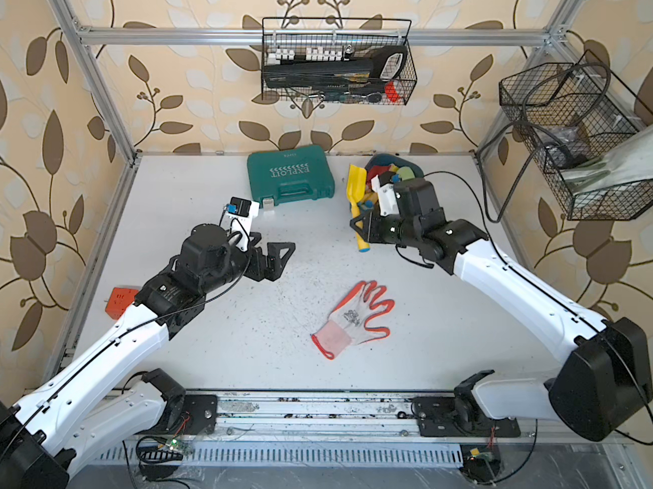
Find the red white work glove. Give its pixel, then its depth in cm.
(346, 323), 86.6 cm
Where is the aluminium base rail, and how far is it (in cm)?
(220, 429), 74.0 cm
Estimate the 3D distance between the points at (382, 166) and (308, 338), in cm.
54.8
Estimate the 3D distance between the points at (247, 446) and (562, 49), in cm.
112.7
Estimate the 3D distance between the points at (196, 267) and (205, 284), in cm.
5.3
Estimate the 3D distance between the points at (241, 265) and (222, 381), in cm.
33.1
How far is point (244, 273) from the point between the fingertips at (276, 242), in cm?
11.3
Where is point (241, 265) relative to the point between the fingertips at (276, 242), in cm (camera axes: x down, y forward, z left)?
2.5, -10.1, 6.1
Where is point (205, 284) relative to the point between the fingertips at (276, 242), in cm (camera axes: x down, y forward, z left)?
4.5, -15.6, 11.2
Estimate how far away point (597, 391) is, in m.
0.403
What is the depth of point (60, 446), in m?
0.419
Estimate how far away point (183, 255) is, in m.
0.561
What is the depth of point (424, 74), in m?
1.028
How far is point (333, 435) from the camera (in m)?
0.741
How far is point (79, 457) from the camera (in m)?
0.471
